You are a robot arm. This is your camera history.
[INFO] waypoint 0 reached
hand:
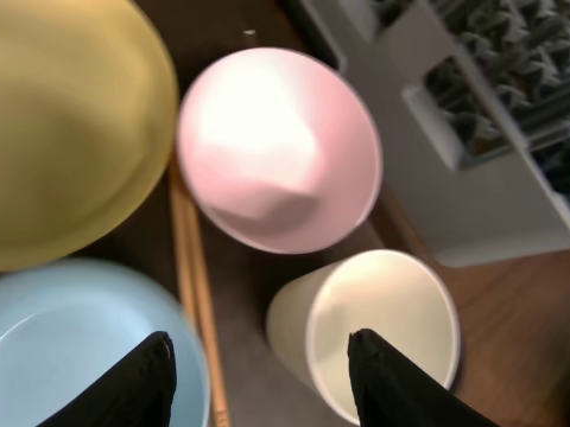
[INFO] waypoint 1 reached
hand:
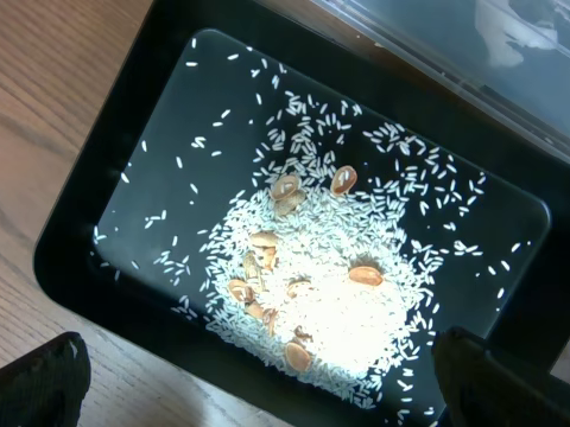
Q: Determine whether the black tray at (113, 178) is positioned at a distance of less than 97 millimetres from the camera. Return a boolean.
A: False
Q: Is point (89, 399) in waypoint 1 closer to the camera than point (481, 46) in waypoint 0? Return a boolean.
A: True
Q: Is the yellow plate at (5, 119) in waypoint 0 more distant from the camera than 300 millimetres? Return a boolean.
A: False
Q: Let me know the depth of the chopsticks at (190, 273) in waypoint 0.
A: Approximately 224 millimetres.
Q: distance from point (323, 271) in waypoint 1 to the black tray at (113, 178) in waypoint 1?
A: Approximately 140 millimetres.
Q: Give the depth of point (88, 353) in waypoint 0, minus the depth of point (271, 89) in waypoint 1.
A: -37 millimetres.
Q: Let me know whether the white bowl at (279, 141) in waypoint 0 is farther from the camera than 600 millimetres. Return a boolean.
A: False
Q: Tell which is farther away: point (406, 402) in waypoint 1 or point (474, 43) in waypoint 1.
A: Point (406, 402) in waypoint 1.
